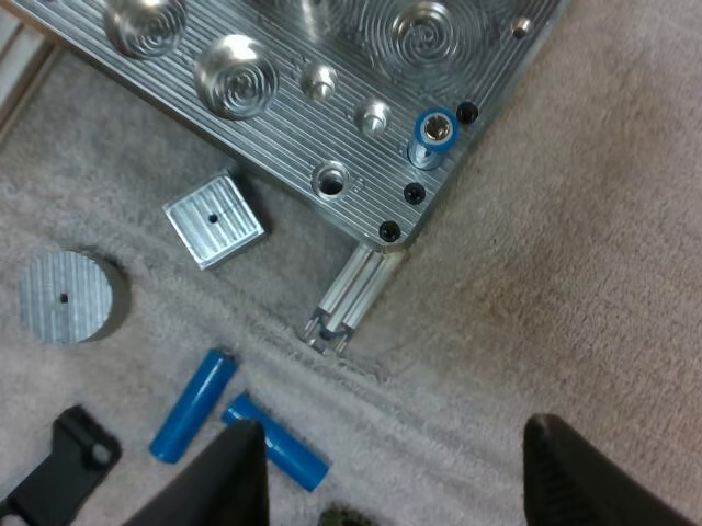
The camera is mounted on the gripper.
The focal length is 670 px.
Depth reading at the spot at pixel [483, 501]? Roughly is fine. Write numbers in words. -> Thirty-eight centimetres
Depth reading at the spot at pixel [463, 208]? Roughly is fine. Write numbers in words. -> Thirty-eight centimetres
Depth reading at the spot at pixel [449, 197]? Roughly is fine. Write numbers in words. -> Thirty-eight centimetres
